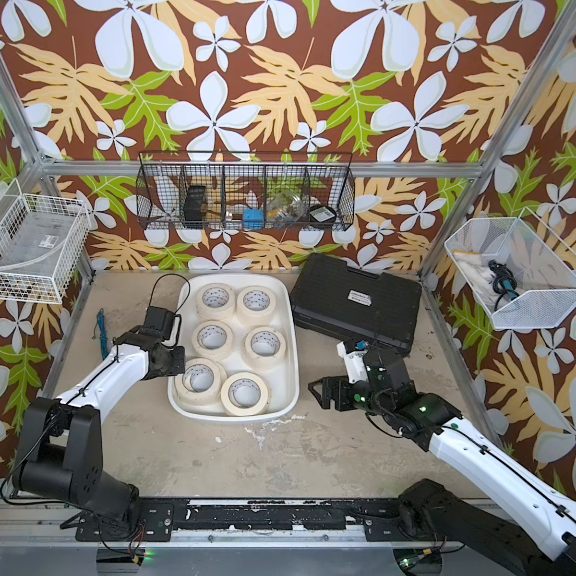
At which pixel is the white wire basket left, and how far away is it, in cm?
(39, 245), 79.6 cm
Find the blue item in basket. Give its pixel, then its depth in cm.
(253, 219), 96.9 cm
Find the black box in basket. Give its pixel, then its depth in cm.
(194, 198), 101.8 cm
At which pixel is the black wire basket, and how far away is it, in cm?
(188, 197), 101.5 cm
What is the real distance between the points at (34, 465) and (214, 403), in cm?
51.0
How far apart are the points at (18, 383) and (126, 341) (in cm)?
43.4
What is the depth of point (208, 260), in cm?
124.7
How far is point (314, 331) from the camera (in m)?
1.065
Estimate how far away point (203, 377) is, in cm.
96.8
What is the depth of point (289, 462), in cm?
83.4
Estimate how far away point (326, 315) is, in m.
1.021
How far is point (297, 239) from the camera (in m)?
1.176
